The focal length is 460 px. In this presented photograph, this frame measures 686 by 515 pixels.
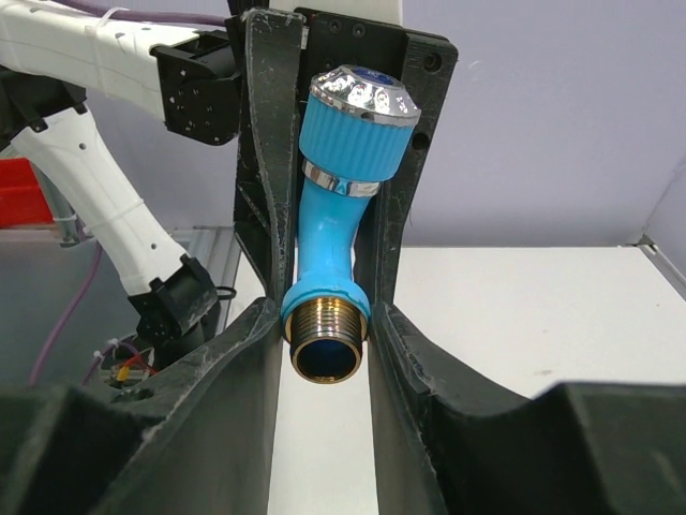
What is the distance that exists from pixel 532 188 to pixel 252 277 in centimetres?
49.4

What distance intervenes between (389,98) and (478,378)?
0.304ft

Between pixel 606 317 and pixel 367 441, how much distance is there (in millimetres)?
412

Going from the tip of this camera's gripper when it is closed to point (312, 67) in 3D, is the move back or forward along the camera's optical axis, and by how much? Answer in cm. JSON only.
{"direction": "forward", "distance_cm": 4.7}

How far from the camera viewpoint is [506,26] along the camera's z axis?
0.63m

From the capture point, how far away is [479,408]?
0.07 meters

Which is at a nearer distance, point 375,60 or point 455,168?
point 375,60

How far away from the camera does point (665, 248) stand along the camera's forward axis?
2.652 ft

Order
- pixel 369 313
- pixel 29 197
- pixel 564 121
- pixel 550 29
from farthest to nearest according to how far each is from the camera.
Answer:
pixel 29 197
pixel 564 121
pixel 550 29
pixel 369 313

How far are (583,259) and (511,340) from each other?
9.88 inches

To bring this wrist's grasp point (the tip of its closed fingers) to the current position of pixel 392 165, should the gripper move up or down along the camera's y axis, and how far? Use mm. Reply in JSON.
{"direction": "up", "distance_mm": 48}

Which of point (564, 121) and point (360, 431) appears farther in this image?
point (564, 121)

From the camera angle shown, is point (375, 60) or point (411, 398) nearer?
point (411, 398)

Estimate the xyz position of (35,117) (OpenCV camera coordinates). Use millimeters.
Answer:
(-280, -128, 411)

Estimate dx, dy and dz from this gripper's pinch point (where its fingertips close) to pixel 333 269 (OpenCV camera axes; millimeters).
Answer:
(3, -14, 1)

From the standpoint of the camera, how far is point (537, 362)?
61.7 centimetres

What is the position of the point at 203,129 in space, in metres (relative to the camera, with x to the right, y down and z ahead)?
(-0.096, -0.088, 0.314)

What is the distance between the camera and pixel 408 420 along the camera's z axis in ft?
0.27

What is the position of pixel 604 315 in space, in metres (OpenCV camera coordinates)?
(0.385, 0.086, 0.686)

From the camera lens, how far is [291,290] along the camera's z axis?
142 millimetres

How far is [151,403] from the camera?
66mm

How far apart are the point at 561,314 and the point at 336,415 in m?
0.37

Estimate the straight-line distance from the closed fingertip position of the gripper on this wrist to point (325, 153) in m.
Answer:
0.05

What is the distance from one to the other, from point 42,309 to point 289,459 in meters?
0.44

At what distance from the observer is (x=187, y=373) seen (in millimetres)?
86

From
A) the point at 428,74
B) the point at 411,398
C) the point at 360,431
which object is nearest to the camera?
the point at 411,398

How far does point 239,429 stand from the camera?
88 millimetres
